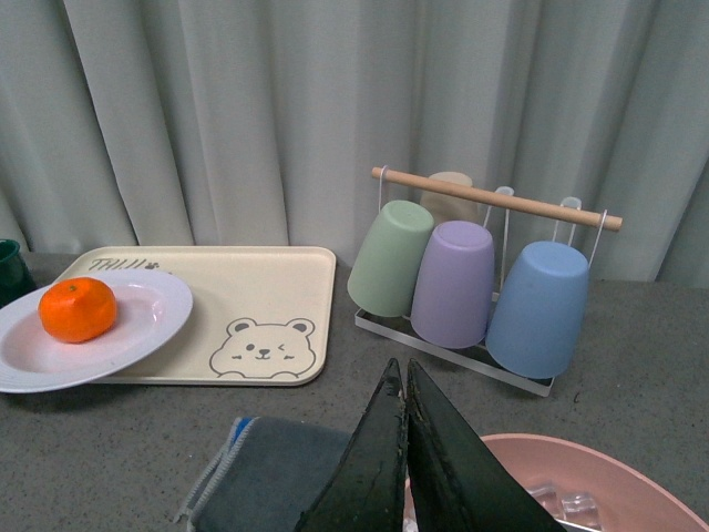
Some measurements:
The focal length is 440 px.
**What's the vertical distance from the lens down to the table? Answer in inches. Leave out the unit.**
13.3

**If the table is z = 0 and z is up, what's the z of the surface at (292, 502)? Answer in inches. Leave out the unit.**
0.7

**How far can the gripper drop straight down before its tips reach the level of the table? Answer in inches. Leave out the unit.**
10.5

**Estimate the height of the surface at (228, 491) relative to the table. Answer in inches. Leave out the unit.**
0.6

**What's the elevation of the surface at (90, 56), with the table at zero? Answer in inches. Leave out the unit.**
11.3

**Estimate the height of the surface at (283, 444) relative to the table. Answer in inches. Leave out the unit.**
0.8

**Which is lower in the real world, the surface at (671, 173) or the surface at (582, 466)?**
surface at (582, 466)

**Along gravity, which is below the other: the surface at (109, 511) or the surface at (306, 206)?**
surface at (109, 511)

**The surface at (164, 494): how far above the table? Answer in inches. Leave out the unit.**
0.0

